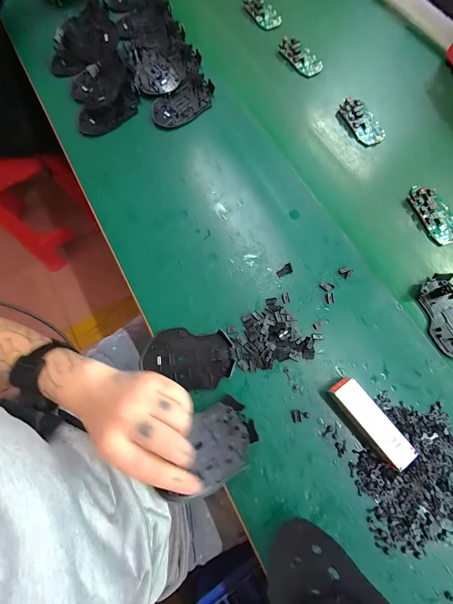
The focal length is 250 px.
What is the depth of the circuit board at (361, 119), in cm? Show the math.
Edges: (345, 98), (378, 144)
Actual size ≈ 9.3 cm
Size in pixels = √((378 − 345)² + (144 − 98)²) = 57 px
Distance = focal length × actual size ÷ size in pixels = 250 × 9.3 ÷ 57 = 40.8 cm
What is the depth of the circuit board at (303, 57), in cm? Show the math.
Edges: (282, 38), (318, 74)
Actual size ≈ 9.2 cm
Size in pixels = √((318 − 282)² + (74 − 38)²) = 51 px
Distance = focal length × actual size ÷ size in pixels = 250 × 9.2 ÷ 51 = 45.1 cm
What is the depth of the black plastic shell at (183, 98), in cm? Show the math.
Edges: (154, 124), (213, 84)
Actual size ≈ 11.9 cm
Size in pixels = √((213 − 154)² + (124 − 84)²) = 71 px
Distance = focal length × actual size ÷ size in pixels = 250 × 11.9 ÷ 71 = 41.9 cm
